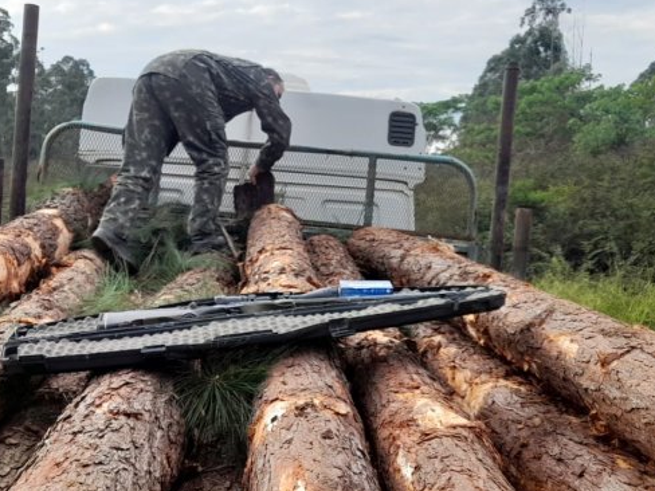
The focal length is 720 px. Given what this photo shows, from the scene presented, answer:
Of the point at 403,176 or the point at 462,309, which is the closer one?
the point at 462,309

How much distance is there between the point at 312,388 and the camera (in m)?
2.58

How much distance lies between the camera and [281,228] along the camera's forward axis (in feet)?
16.5

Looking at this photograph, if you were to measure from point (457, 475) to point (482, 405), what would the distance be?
3.05 feet

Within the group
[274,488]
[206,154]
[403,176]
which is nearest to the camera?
[274,488]

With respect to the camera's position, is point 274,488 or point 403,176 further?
point 403,176

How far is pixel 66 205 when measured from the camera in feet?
17.7

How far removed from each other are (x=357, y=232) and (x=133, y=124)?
1.91 m

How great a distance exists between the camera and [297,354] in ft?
9.51

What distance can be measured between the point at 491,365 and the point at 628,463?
891 mm

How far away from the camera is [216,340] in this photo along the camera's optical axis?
8.96ft

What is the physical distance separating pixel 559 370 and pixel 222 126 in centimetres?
324

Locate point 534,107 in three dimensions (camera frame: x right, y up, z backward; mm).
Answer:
(7846, 5206, -27352)

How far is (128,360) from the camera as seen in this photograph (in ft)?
8.79

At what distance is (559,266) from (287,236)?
433cm

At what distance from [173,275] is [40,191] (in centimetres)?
215

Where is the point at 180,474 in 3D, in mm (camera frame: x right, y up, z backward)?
(-516, -804, -2546)

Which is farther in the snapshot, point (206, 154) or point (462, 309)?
point (206, 154)

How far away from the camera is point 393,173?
630cm

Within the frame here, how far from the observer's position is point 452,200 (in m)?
6.43

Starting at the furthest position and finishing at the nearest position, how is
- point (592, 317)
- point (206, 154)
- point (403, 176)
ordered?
1. point (403, 176)
2. point (206, 154)
3. point (592, 317)

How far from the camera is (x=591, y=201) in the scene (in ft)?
42.6

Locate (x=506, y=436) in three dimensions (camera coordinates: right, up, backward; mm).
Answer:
(685, -732, -2774)
